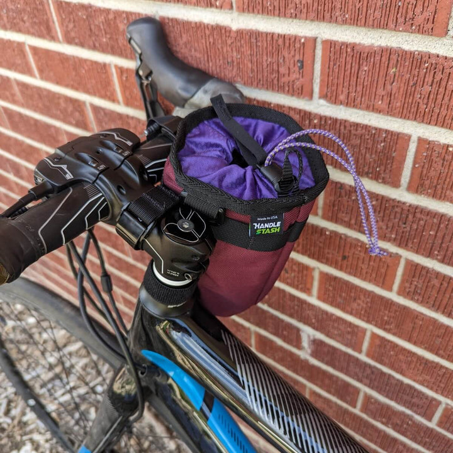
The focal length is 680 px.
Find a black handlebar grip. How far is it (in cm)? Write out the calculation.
Location: (175, 69)
Opposite edges: (127, 30), (243, 102)
Apparent size = √((243 - 127)² + (102 - 30)²) = 137 px
Real size ≈ 13.0 cm
Depth = focal length × real size / apparent size = 680 × 13.0 / 137 = 64.5 cm
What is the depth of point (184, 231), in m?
0.498
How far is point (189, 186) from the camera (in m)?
0.492
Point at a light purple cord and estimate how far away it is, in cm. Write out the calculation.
Location: (350, 168)
Opposite edges: (299, 131), (387, 253)
Apparent size = √((387 - 299)² + (253 - 131)²) = 150 px
Real size ≈ 11.8 cm
Depth = focal length × real size / apparent size = 680 × 11.8 / 150 = 53.5 cm
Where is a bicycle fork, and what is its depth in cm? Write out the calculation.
Location: (112, 413)
Opposite edges: (94, 452), (129, 374)
Apparent size = √((129 - 94)² + (452 - 374)²) = 85 px
Real size ≈ 9.0 cm
Depth = focal length × real size / apparent size = 680 × 9.0 / 85 = 72.0 cm
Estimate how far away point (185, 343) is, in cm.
59.0
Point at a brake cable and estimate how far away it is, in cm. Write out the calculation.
Location: (112, 324)
Opposite edges: (71, 243), (143, 413)
Apparent size = √((143 - 71)² + (413 - 243)²) = 185 px
Real size ≈ 17.0 cm
Depth = focal length × real size / apparent size = 680 × 17.0 / 185 = 62.5 cm
